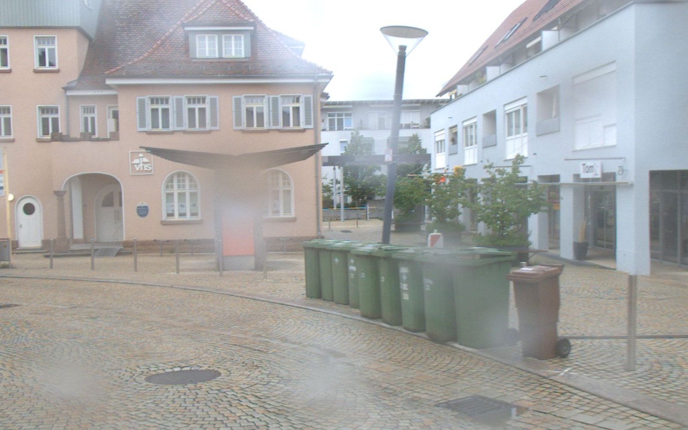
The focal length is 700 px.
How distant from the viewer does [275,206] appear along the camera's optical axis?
30.4 meters

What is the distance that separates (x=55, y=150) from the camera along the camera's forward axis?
94.6 feet

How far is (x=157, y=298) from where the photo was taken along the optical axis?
49.1 ft

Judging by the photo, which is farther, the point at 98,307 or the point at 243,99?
the point at 243,99

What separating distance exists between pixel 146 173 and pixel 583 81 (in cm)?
1757

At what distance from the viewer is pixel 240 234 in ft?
65.1

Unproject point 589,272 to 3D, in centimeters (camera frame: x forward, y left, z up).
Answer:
(1999, -695, -155)

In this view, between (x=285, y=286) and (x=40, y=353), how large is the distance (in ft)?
23.7

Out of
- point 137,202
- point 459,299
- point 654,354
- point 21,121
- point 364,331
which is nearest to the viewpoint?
point 654,354

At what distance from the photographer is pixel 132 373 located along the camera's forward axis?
24.8ft

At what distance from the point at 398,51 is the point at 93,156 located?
814 inches

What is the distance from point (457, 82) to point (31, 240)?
27.3m

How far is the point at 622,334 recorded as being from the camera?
9.18 metres

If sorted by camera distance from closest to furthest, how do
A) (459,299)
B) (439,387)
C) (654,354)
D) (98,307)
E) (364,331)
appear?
1. (439,387)
2. (654,354)
3. (459,299)
4. (364,331)
5. (98,307)

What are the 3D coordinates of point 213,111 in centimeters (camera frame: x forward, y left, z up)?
(2959, 556, 417)

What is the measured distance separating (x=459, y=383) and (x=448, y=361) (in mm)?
860

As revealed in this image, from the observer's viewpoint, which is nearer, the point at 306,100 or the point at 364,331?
the point at 364,331

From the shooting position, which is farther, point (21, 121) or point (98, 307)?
point (21, 121)

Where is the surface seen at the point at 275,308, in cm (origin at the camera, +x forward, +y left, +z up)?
(1257, 123, -161)

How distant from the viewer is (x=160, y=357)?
29.3 ft

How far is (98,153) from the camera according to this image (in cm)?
2912

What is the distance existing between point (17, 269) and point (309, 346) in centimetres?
1701

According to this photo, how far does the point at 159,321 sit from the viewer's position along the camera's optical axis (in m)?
12.1
